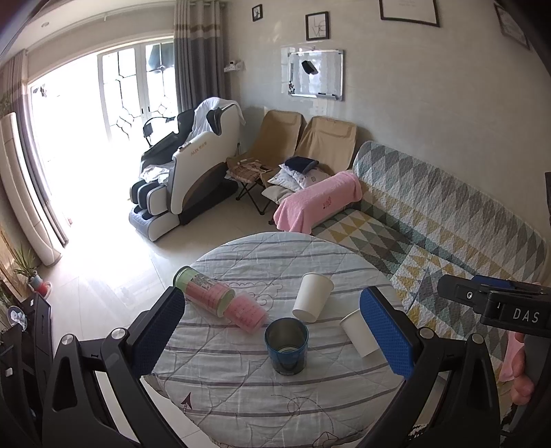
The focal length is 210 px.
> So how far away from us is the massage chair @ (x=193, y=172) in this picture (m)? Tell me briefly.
Approximately 1.693 m.
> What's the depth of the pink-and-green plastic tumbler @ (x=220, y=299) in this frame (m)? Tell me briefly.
The depth is 0.391 m.
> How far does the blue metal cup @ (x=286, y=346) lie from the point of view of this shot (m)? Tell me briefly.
Somewhere near 0.362 m.
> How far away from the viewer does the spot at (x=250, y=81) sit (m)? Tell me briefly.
I'd say 2.023 m.
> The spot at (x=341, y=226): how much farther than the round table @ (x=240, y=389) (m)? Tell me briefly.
Looks like 0.920 m.
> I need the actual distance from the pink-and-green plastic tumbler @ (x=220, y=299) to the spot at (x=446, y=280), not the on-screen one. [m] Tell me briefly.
Best guess: 0.373 m.
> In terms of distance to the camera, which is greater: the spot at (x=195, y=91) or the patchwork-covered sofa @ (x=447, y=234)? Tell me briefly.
That would be the spot at (x=195, y=91).
